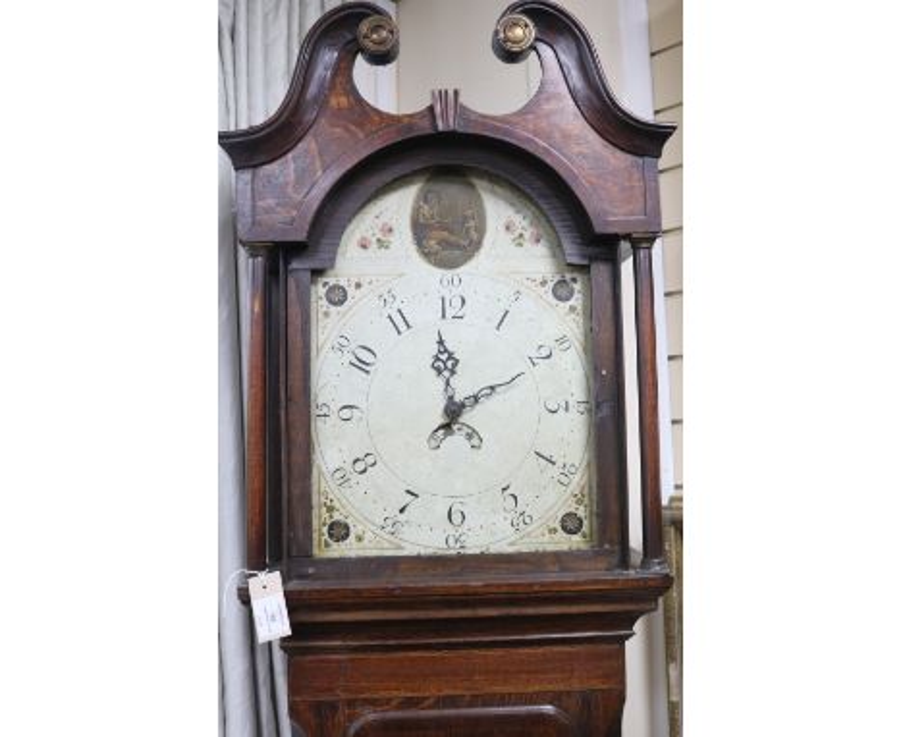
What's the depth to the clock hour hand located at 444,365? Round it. The depth is 1.58 metres.
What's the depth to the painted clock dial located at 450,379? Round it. The depth is 1.57 metres.
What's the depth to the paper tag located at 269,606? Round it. The depth is 1.48 metres.
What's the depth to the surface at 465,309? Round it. The depth is 1.59 metres.
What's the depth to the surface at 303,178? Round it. The depth is 1.55 metres.
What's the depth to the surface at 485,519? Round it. The depth is 1.56 metres.
